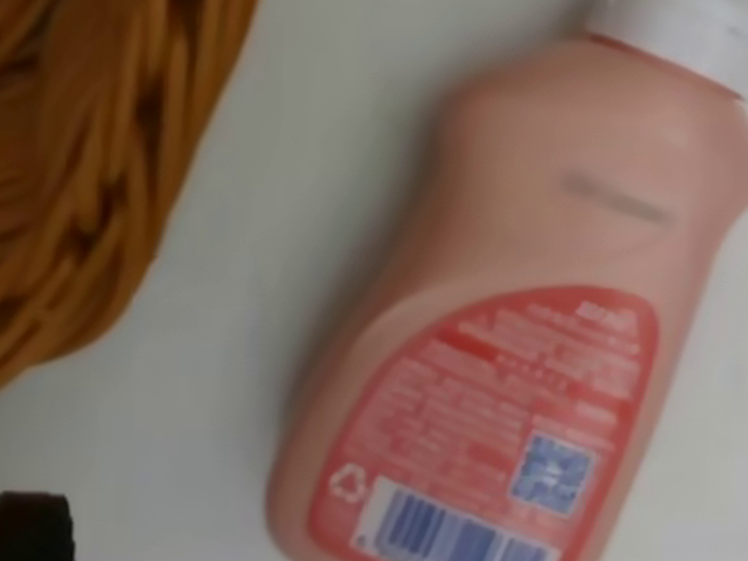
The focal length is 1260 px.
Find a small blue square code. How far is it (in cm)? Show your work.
Position in the image: (549, 464)
Edge pixels: (520, 462), (584, 486)
Size in pixels = √((584 - 520)² + (486 - 462)²) = 68 px
Actual size ≈ 1.0 cm
Depth = focal length × actual size / size in pixels = 1260 × 1.0 / 68 = 18.5 cm
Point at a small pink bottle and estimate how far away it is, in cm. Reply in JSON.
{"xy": [535, 350], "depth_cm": 18.0}
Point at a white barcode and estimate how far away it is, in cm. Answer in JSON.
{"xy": [460, 541], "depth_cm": 18.3}
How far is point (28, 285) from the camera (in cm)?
14.6
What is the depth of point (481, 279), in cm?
17.9
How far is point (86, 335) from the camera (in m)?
0.15
